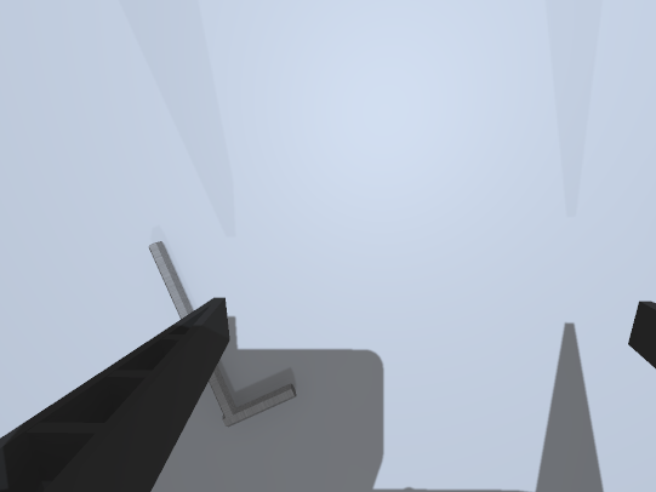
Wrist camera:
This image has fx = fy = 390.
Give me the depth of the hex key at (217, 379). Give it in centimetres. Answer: 12.3 cm
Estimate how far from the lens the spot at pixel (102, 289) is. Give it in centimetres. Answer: 12.9 cm
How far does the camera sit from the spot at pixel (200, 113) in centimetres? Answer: 12.9 cm
